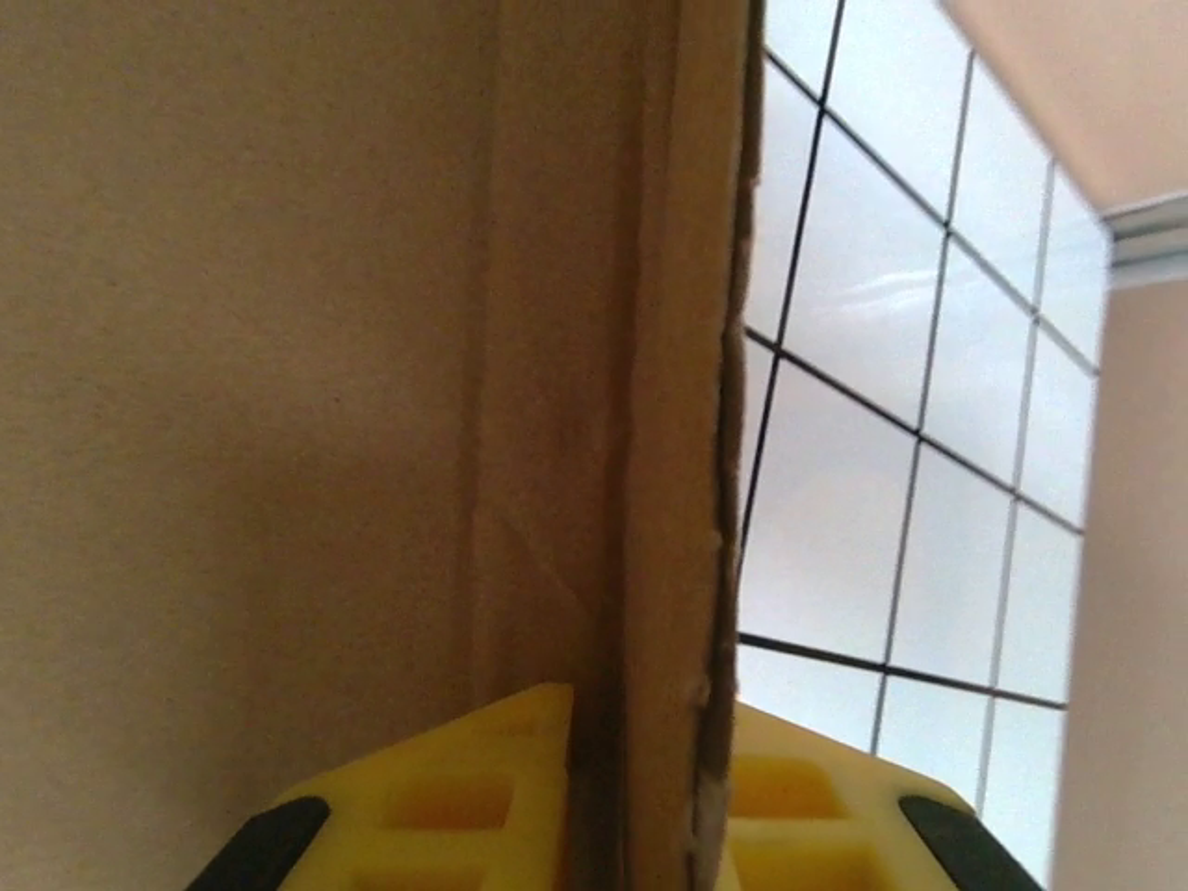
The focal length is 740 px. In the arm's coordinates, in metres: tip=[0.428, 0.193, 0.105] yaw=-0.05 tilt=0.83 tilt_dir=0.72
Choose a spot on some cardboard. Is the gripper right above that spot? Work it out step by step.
Cardboard: at (368, 335)
Where the gripper would land: (365, 636)
Offset right in the image: about 0.000 m
Offset up in the image: about 0.067 m
Image right, in the arm's axes = (cos(yaw), sin(yaw)) = (cos(-0.05), sin(-0.05)) = (0.999, -0.050)
Image up, in the arm's axes = (-sin(yaw), cos(yaw)) = (0.050, 0.999)
Move = offset right * image right + offset up * image up = 0.000 * (0.999, -0.050) + 0.067 * (0.050, 0.999) = (0.003, 0.067) m
Goal = tip + move = (0.428, 0.193) + (0.003, 0.067) = (0.431, 0.260) m
Length of the move = sqrt(0.003^2 + 0.067^2) = 0.067 m
Lined up (within 0.02 m)? 0.067 >= 0.02, so no
